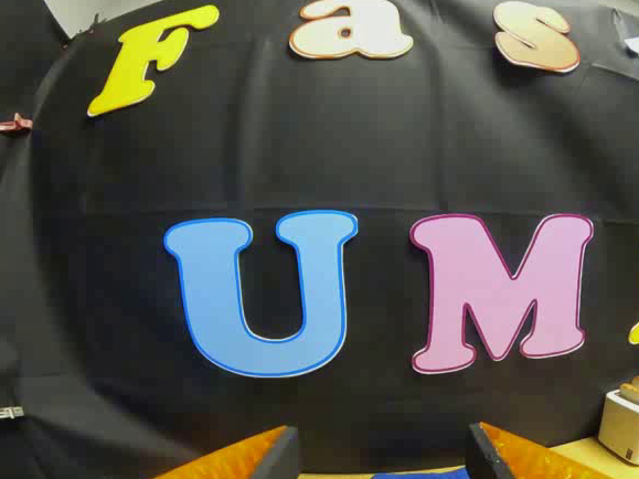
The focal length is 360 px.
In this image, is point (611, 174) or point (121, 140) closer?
point (611, 174)

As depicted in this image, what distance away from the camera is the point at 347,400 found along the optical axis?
1.888ft

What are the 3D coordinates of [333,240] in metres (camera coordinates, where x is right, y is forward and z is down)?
(0.022, 0.572, 0.001)

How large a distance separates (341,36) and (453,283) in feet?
1.880

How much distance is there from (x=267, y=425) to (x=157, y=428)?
0.269 metres

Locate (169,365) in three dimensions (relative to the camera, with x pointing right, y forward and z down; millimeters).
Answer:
(-302, 607, 261)

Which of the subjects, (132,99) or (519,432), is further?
(132,99)

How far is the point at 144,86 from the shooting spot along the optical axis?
2.100 feet

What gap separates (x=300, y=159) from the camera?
1.950 ft

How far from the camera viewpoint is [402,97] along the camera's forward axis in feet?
1.911

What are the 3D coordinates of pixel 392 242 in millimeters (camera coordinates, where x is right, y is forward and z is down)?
(117, 573, 5)

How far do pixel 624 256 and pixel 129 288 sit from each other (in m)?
0.984

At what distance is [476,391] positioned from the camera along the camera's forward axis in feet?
1.819

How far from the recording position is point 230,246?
58.6cm

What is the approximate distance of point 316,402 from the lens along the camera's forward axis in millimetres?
581

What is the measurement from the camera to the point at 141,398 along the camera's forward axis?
61.7 centimetres

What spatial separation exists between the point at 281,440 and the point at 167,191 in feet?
1.927

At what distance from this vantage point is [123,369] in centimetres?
62.1

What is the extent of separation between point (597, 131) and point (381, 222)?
20.04 inches

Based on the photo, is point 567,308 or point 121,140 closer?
point 567,308

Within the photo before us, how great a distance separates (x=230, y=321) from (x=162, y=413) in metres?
0.309
